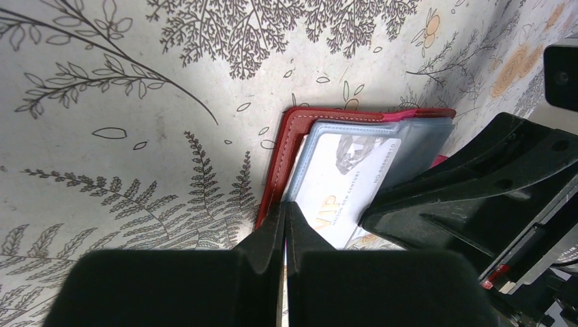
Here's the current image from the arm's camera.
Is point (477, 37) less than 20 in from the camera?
Yes.
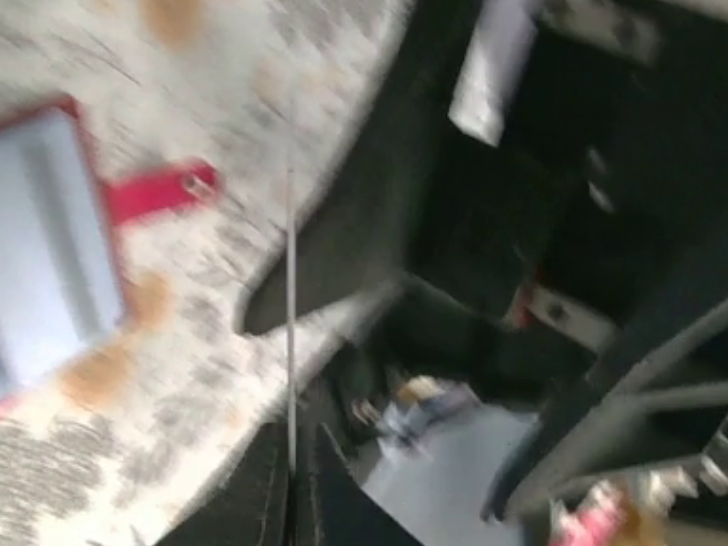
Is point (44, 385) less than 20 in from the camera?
Yes.
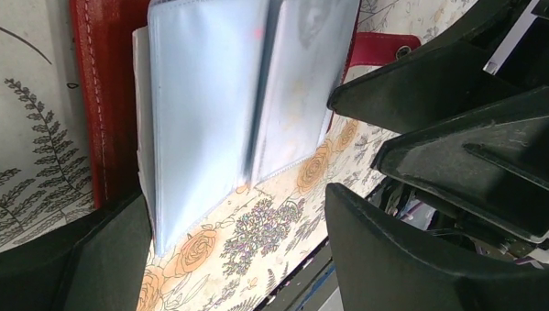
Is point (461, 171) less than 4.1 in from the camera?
No.
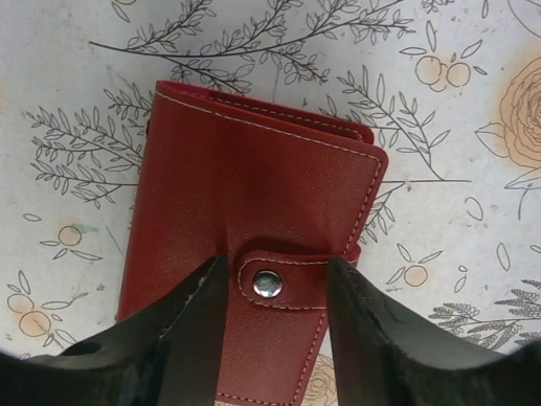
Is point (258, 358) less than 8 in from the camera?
Yes.
